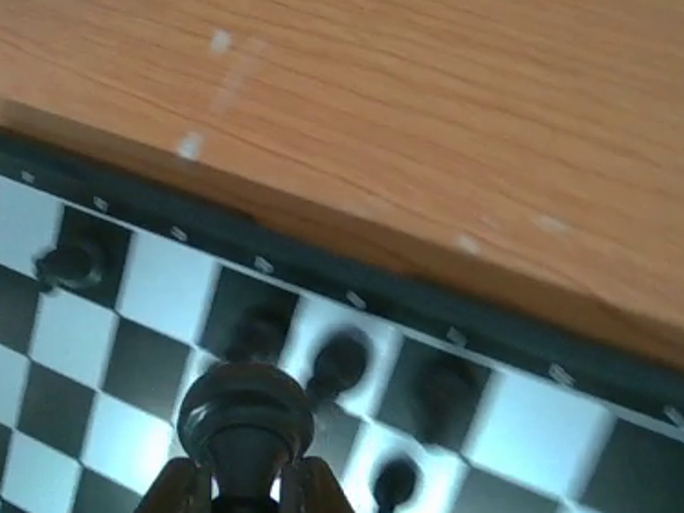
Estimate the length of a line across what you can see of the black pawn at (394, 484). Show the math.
Physical size ≈ 1.7 cm
Edge pixels: (376, 503), (415, 464)
Apparent size = sqrt((415 - 376)^2 + (503 - 464)^2) = 55 px
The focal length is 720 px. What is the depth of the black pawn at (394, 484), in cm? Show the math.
Distance = focal length * physical size / apparent size = 720 * 1.7 / 55 = 22.3 cm
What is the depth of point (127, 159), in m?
0.266
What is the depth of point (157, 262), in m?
0.249
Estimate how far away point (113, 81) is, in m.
0.263
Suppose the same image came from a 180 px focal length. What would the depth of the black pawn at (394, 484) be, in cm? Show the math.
Distance = focal length * physical size / apparent size = 180 * 1.7 / 55 = 5.6 cm
